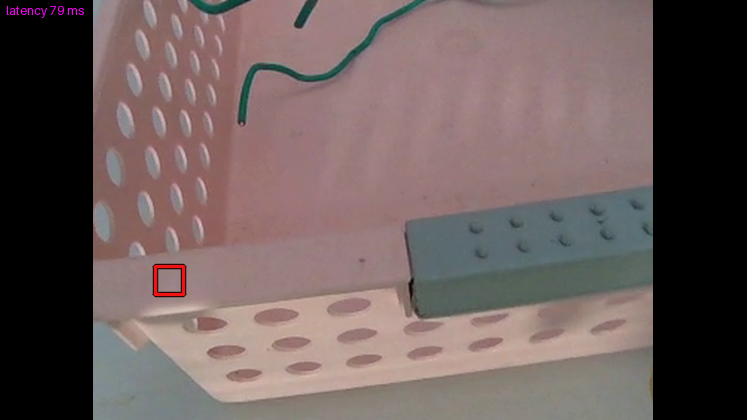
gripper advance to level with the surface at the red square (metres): 0.006
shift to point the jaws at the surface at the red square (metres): 0.030 to the left and 0.012 up
